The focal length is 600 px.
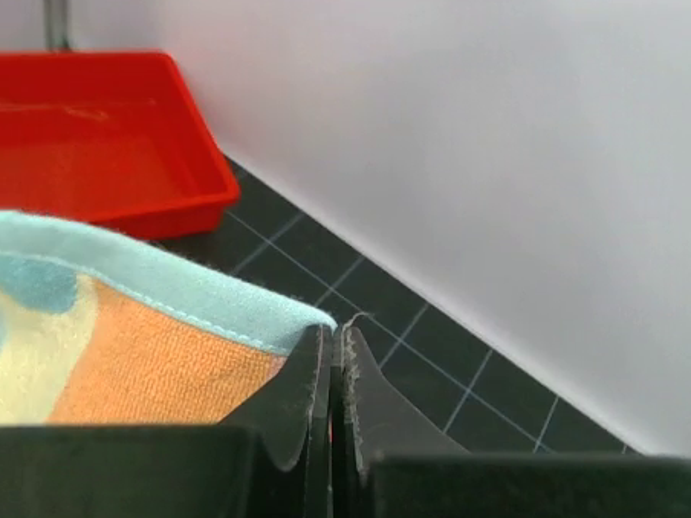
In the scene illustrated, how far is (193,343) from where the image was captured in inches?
6.27

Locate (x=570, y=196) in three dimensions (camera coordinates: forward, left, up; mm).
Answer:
(652, -245, 68)

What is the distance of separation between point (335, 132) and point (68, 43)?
48.9 cm

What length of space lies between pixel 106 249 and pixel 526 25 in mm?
525

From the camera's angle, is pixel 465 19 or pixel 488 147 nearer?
pixel 465 19

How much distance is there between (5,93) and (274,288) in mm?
432

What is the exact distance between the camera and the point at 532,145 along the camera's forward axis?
642 millimetres

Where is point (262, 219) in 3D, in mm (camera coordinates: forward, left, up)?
(809, 112, 53)

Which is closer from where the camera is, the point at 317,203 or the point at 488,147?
the point at 488,147

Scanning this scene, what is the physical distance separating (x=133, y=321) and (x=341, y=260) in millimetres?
639

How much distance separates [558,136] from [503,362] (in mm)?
308

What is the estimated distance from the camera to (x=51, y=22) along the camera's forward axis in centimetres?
89.7

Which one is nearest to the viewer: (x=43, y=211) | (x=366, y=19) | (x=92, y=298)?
(x=92, y=298)

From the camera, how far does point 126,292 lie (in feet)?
0.564

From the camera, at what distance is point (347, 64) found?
70.4cm

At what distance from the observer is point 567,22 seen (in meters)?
0.560

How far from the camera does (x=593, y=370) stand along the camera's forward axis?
2.508ft

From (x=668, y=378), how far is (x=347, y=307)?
15.64 inches

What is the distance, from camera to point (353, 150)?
2.517 ft

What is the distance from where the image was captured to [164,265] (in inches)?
6.42

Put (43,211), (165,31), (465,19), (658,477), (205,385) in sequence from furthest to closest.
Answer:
(165,31) > (43,211) > (465,19) > (205,385) > (658,477)

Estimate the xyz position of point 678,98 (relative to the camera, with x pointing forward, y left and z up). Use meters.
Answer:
(0.547, -0.304, 0.147)

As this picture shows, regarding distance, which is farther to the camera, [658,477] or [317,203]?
[317,203]
